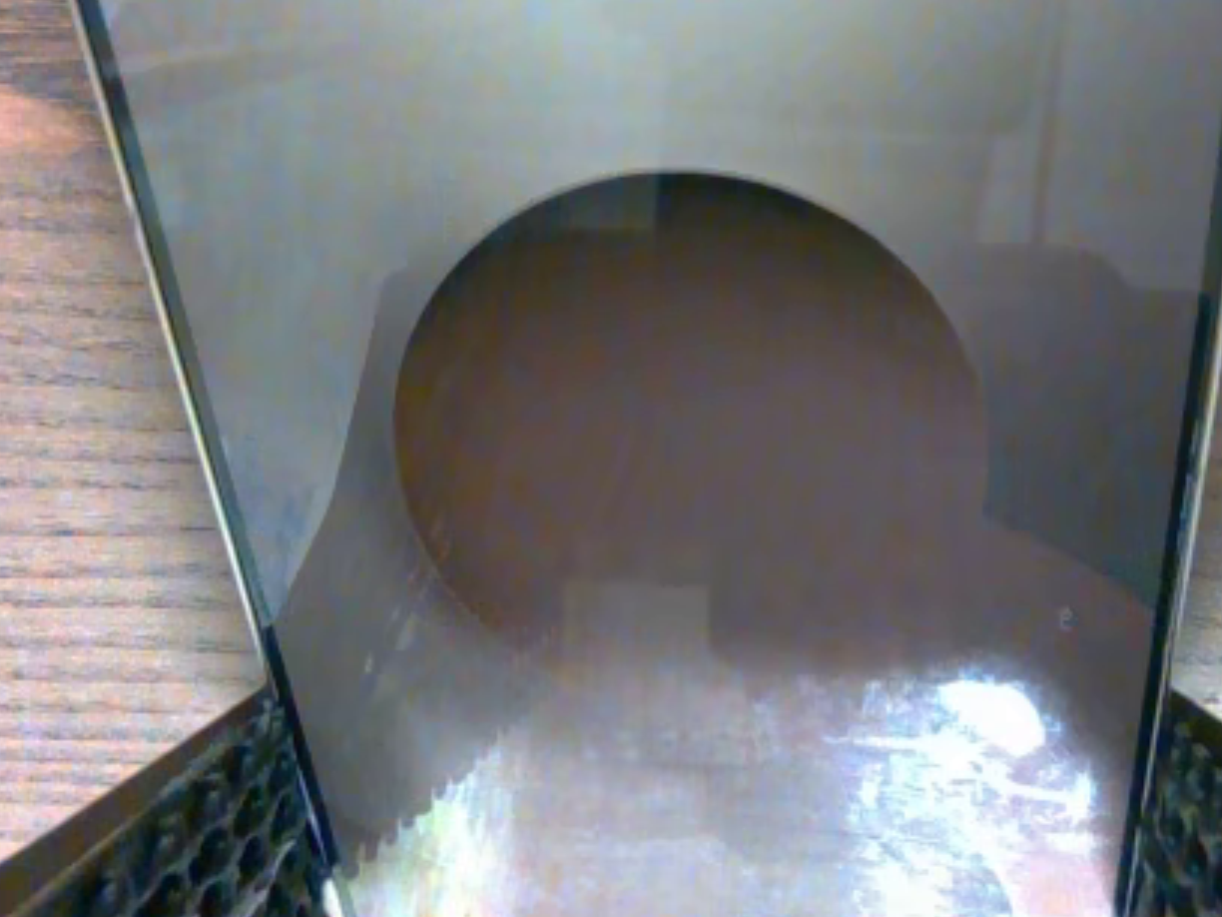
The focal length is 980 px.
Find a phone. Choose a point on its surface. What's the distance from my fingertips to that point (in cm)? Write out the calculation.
Where the fingertips would meet: pixel (740, 745), depth ~ 9.5 cm
Phone: pixel (687, 178), depth ~ 7.0 cm
Ahead = object depth - fingertip depth = 7.0 - 9.5 = -2.5 cm
Right of the fingertips ~ -0.4 cm
Down from the fingertips ~ -5.0 cm
Distance = sqrt(ahead**2 + right**2 + down**2) = sqrt((-2.5)**2 + (-0.4)**2 + (-5.0)**2) = 5.6 cm
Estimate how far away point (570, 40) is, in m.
0.067
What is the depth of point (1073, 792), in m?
0.089
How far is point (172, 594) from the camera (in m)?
0.090
